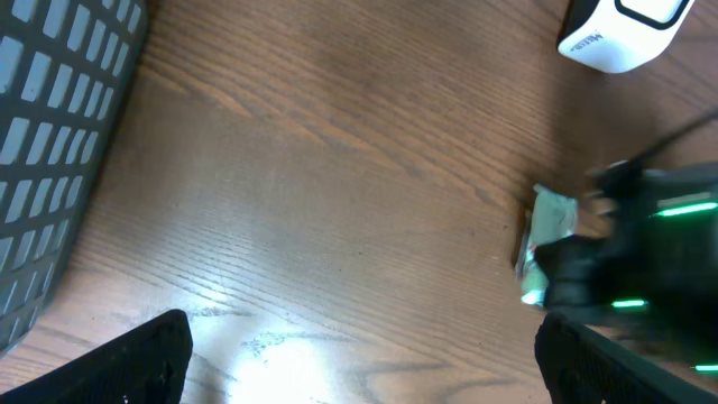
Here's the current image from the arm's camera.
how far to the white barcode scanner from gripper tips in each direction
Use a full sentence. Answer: To bring the fingertips to the white barcode scanner, the gripper must move 25.2 cm to the right, 6.7 cm up and 31.8 cm forward.
